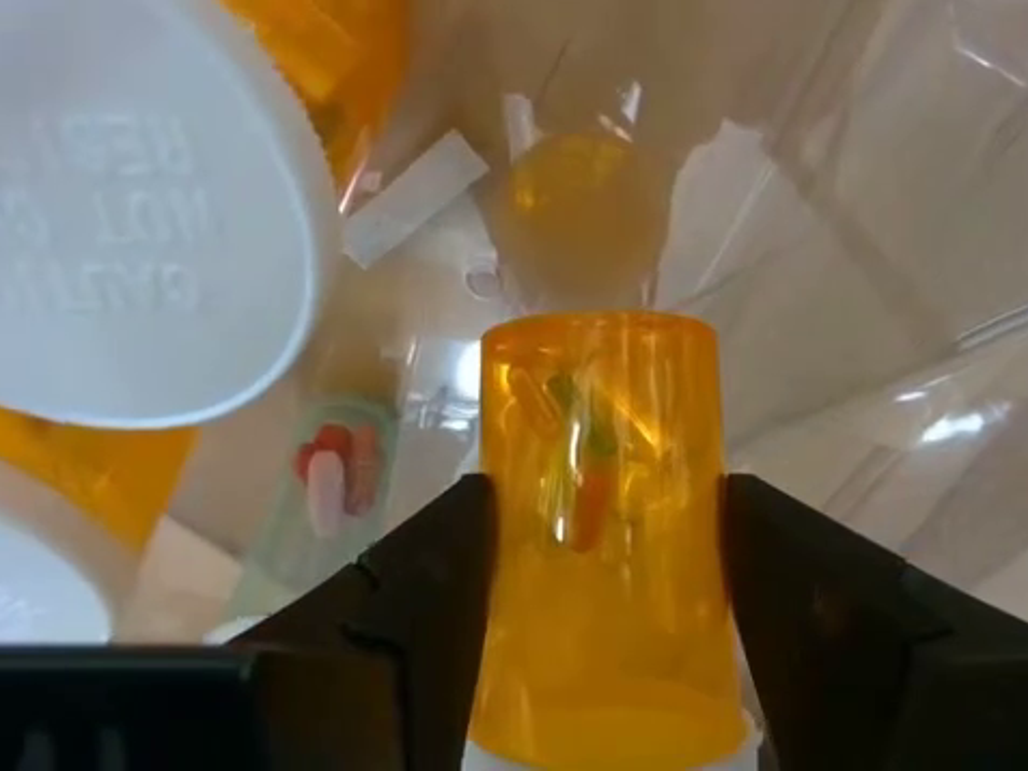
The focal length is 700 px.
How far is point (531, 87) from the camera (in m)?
0.11
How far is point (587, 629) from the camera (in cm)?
9.2
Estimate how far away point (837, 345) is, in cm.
15.0
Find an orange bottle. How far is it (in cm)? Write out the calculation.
Pixel: (602, 537)
Endpoints: (498, 540), (718, 540)
Span in the image = 718 − 498 = 220 px
Real span ≈ 3.1 cm
Depth = focal length × real span / span in the image = 700 × 3.1 / 220 = 9.9 cm
